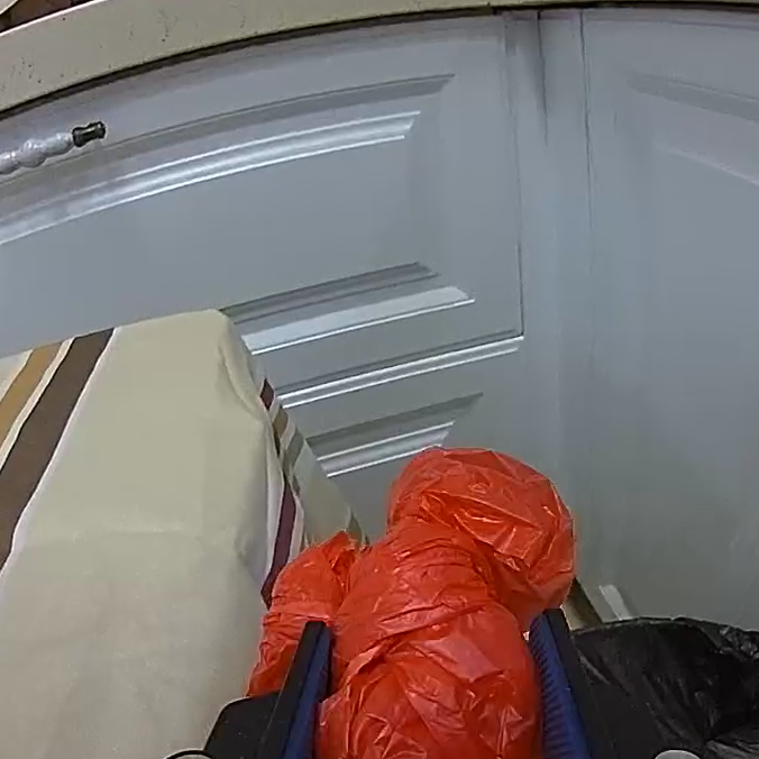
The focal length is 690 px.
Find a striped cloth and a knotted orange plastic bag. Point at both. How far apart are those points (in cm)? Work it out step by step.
Striped cloth: pixel (63, 564), depth ≈ 21.8 cm
Knotted orange plastic bag: pixel (487, 497), depth ≈ 12.8 cm
Offset in the image plane ≈ 14.4 cm
Depth offset = 21.8 - 12.8 = 9.0 cm
Total distance = √(offset in the image plane² + depth offset²) = √(14.4² + 9.0²) = 17.0 cm
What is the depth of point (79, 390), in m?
0.331
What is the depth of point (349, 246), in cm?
56.7
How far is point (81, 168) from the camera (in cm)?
45.3
